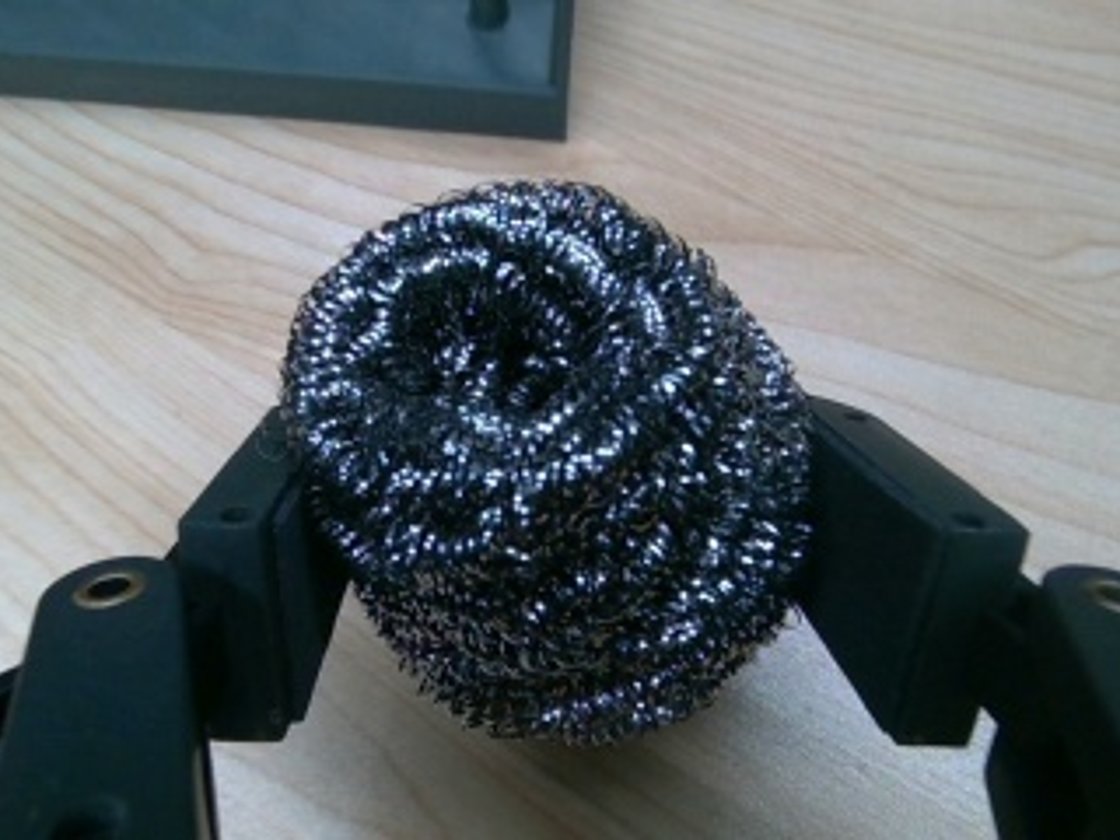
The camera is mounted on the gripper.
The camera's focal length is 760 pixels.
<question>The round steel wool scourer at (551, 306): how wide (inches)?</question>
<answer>2</answer>
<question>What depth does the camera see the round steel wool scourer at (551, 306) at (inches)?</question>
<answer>3</answer>
